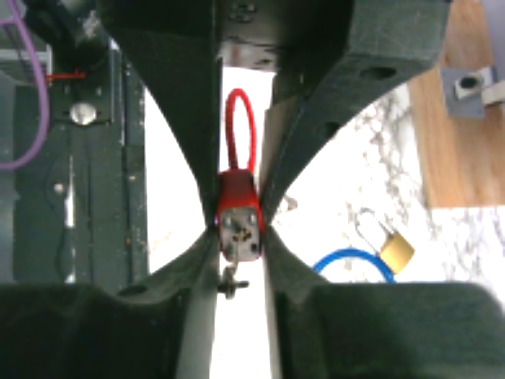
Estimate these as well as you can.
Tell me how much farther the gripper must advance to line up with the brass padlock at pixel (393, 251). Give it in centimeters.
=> ~15.9cm
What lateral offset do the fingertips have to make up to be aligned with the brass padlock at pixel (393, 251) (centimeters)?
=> Right 22.7cm
